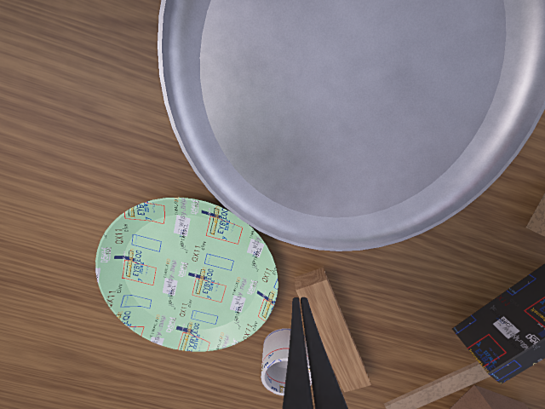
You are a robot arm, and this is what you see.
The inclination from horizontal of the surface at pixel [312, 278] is 90 degrees.
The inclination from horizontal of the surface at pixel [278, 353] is 89 degrees.
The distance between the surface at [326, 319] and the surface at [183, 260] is 12.6 cm.
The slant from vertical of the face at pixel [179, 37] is 51 degrees.
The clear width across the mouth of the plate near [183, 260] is 14.2 cm.
